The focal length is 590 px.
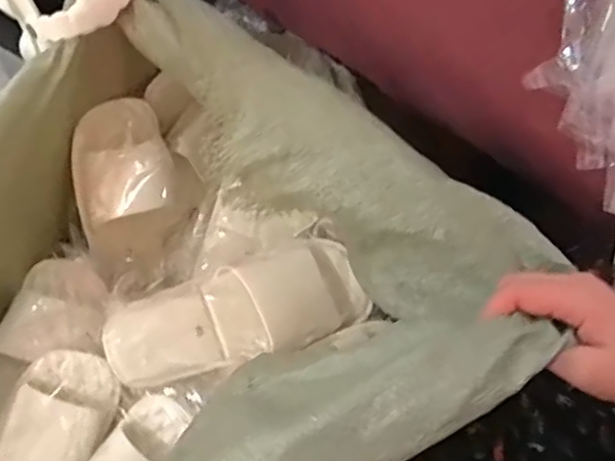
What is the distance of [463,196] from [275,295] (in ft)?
0.693

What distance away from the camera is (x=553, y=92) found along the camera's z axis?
515 mm

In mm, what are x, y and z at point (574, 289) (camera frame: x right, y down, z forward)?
(172, 38, 384)

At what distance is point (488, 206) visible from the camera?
0.501 meters

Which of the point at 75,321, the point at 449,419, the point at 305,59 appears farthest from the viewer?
the point at 305,59

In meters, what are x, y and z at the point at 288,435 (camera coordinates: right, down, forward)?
(-0.012, 0.127, 0.369)

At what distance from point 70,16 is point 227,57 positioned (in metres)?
0.145

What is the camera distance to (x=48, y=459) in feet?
1.684

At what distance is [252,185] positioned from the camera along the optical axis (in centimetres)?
56.6

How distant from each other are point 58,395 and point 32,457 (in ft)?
0.258

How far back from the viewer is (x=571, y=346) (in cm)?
36.7

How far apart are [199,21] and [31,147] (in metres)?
0.207

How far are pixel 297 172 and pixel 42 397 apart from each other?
1.051 feet

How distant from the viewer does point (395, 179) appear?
507 mm

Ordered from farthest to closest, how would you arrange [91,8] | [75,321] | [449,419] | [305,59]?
[305,59], [75,321], [91,8], [449,419]

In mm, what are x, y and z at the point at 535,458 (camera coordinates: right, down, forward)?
(202, 202, 530)

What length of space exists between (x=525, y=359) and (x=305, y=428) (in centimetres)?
14.0

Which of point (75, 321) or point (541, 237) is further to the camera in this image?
point (75, 321)

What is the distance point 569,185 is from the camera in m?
0.533

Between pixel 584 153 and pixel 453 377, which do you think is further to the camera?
pixel 584 153

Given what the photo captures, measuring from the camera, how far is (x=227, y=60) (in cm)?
55.1

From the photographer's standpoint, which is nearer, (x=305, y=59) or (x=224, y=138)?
(x=224, y=138)

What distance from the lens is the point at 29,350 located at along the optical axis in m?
0.591
